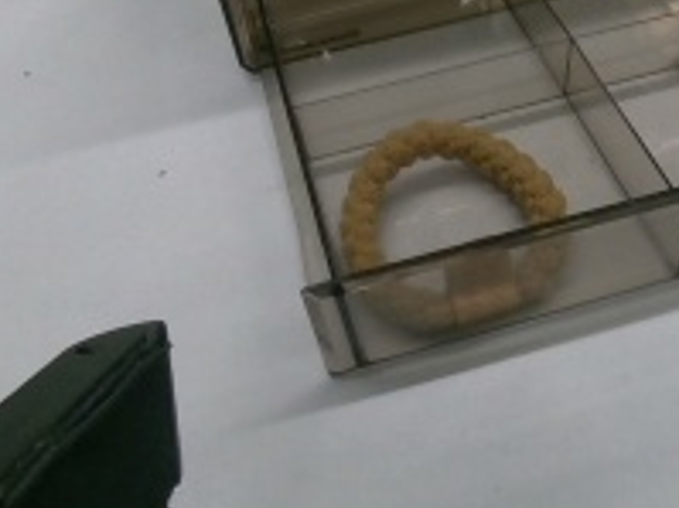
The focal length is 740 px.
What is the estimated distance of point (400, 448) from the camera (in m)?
0.144

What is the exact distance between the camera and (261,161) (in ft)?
0.675

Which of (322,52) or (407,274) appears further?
(322,52)

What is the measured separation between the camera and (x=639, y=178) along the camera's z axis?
0.168m

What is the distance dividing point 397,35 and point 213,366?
0.123 meters

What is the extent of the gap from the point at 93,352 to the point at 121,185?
5.25 inches

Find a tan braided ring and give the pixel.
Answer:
[455, 223]

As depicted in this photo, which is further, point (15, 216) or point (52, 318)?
point (15, 216)

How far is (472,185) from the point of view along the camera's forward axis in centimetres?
18.6

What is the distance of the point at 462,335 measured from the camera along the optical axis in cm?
15.5

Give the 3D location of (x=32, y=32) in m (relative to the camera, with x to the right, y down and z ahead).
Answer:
(-0.104, -0.075, 0.270)

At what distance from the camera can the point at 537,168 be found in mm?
173

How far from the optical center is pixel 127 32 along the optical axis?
0.259 m

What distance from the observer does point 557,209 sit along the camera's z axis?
6.56 inches

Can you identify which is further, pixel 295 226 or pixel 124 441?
pixel 295 226

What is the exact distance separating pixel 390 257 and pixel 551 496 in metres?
0.068

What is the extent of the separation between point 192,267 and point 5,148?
0.272 feet

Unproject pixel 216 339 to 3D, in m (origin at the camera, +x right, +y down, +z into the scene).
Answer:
(-0.027, 0.019, 0.169)
